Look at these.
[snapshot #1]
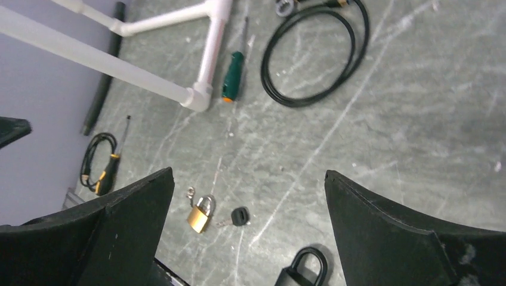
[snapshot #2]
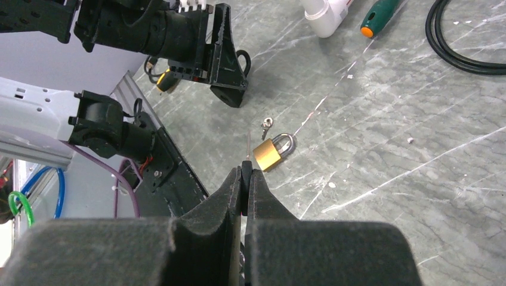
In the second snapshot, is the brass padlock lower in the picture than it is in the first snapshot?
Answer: No
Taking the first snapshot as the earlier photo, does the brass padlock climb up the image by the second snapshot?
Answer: Yes
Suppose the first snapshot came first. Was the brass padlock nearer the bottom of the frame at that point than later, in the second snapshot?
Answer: Yes
